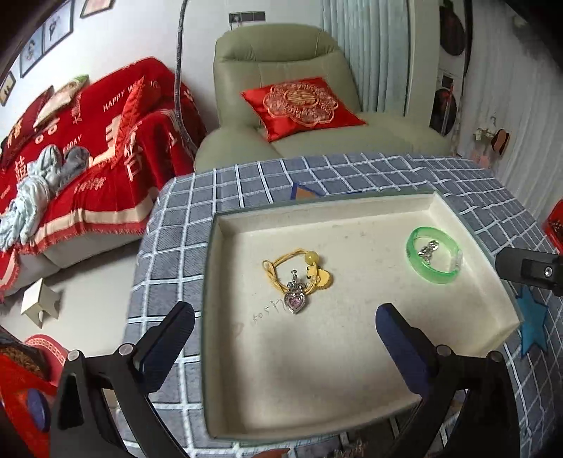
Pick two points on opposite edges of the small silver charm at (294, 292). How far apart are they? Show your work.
Actual size ≈ 3.8 cm
Opposite edges: (294, 270), (294, 313)
Size in the image = 313 − 270 = 43 px
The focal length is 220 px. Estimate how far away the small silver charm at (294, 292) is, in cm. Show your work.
Distance = focal length × actual size ÷ size in the image = 220 × 3.8 ÷ 43 = 19.4 cm
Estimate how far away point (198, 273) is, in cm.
21.4
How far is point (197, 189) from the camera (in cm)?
32.2
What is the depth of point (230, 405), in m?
0.124
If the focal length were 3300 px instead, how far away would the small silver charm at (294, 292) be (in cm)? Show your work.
Distance = focal length × actual size ÷ size in the image = 3300 × 3.8 ÷ 43 = 291.6 cm
